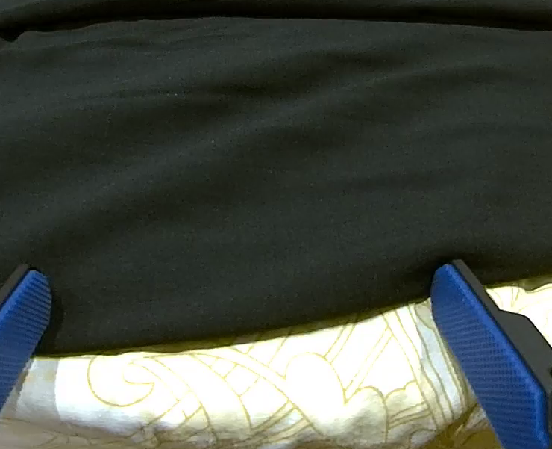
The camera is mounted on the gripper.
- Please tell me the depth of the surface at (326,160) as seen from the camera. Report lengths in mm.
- It's 151 mm away.
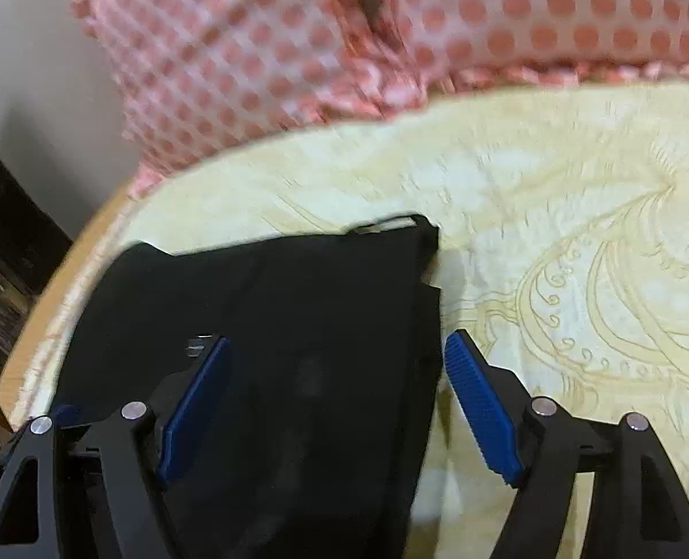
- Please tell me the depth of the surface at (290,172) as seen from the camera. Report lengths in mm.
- It's 336 mm away.
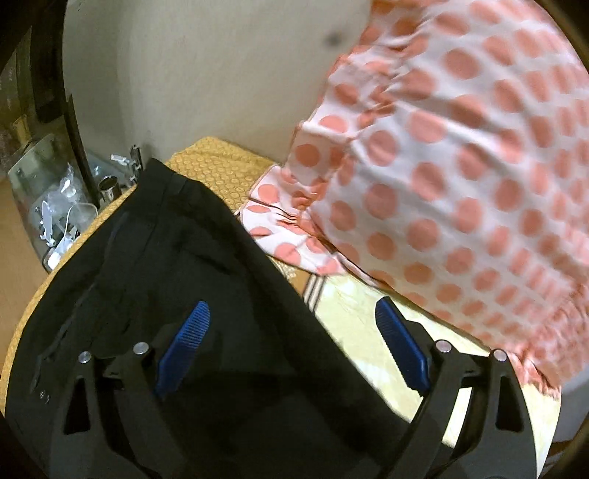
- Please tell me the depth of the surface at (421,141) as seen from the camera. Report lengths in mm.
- It's 137 mm away.
